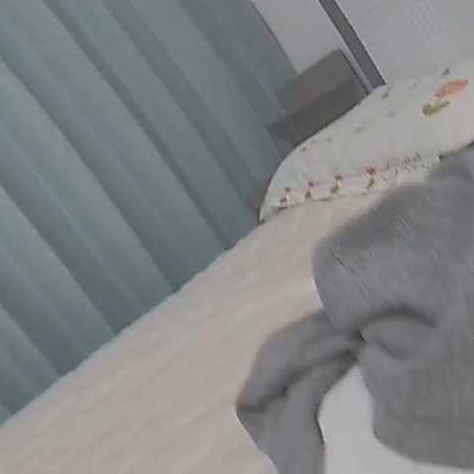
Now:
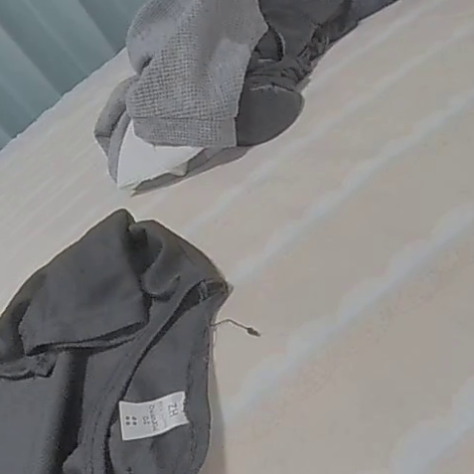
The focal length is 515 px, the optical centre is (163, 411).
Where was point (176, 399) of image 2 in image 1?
out of view
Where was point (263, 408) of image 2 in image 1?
out of view
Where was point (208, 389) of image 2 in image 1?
out of view
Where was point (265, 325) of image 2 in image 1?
out of view
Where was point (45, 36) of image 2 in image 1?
[98, 266]
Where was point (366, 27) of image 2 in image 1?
out of view
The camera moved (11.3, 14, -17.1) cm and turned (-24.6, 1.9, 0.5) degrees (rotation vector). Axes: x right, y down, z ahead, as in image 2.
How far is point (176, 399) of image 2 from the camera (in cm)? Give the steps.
Same point in image 1: out of view, so can't triangulate
Depth ≈ 23.8 cm
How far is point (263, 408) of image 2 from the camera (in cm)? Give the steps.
Same point in image 1: out of view, so can't triangulate
Depth ≈ 21.4 cm
